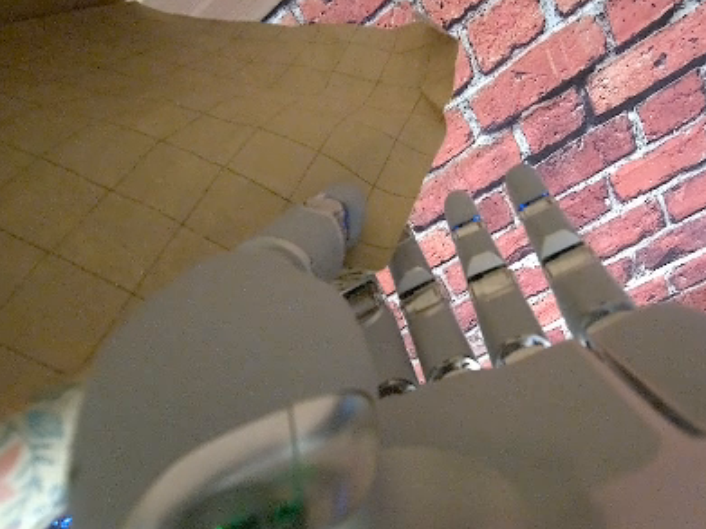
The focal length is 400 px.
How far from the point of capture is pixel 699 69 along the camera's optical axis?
491 mm

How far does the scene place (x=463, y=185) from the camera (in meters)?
0.597

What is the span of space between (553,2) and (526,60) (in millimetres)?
65

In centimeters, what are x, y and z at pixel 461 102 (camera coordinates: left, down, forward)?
(-15.4, -20.8, 54.9)

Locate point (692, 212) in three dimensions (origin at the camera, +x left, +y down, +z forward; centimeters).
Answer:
(-53.3, -7.6, 57.5)

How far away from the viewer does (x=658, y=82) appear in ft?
1.650

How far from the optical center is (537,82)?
20.69 inches

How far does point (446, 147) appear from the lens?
0.574 m

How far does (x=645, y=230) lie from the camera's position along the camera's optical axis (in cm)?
59.7

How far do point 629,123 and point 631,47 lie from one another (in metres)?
0.091

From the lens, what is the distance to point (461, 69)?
532mm

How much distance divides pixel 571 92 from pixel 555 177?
0.361 feet

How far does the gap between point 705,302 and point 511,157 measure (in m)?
0.442

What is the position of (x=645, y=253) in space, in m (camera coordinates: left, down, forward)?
(-0.487, -0.017, 0.616)

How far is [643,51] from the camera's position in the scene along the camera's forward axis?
49.0 cm

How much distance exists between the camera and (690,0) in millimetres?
462

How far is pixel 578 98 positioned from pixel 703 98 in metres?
0.170

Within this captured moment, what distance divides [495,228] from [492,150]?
116mm
